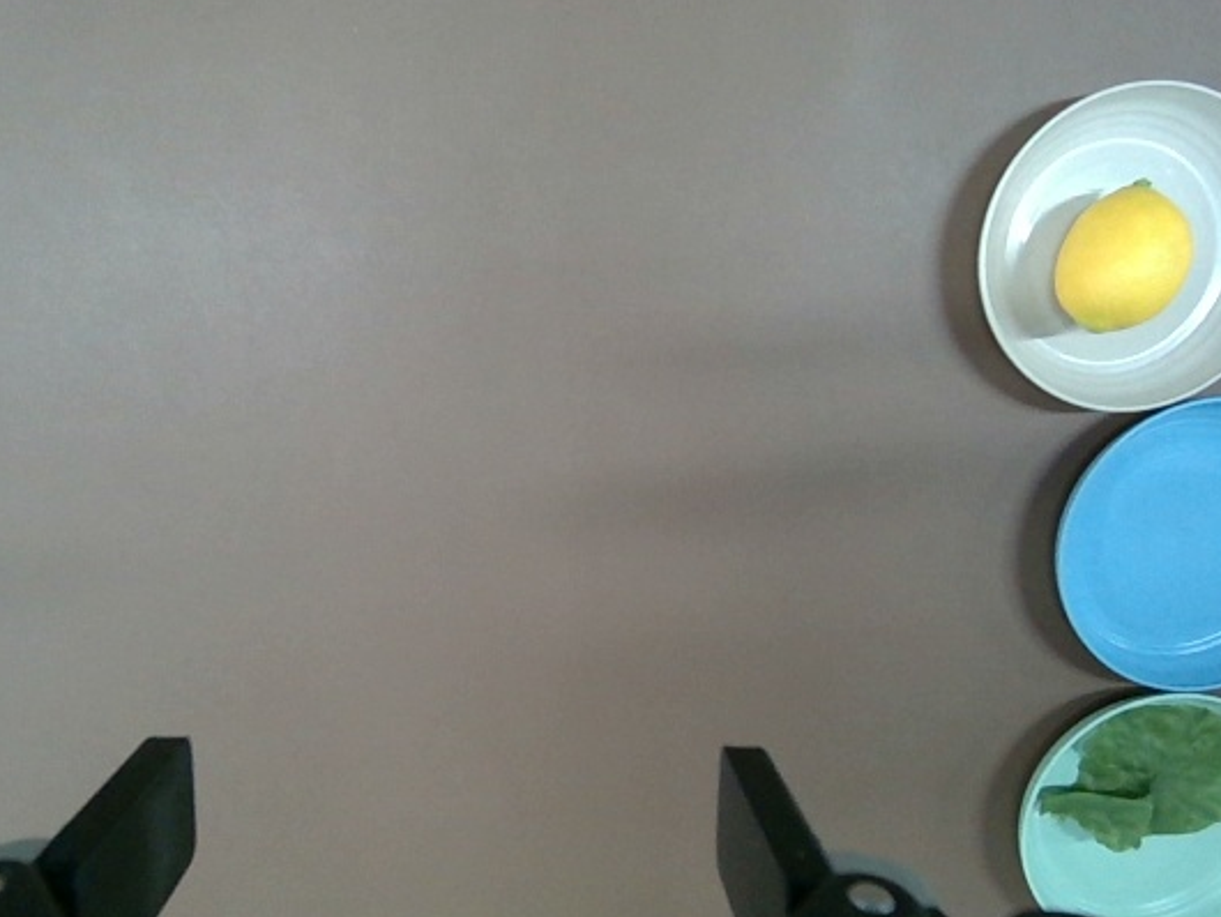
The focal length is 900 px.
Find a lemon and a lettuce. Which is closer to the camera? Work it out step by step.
Lemon: at (1123, 259), depth ≈ 50.4 cm
Lettuce: at (1159, 775), depth ≈ 60.6 cm
Depths: 50.4 < 60.6
Closer to the camera: lemon
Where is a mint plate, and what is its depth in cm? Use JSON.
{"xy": [1070, 881], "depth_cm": 62.1}
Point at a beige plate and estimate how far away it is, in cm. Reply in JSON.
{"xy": [1026, 328], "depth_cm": 55.7}
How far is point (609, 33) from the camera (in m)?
0.53
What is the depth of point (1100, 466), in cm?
56.9
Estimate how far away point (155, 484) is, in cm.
57.1
